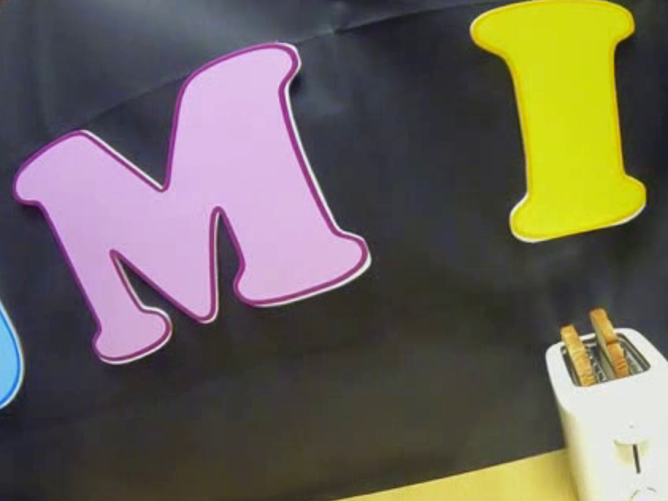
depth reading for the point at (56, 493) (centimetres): 65
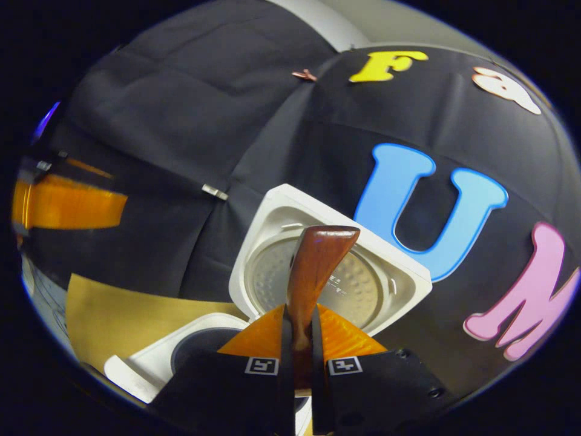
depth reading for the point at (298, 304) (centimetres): 11
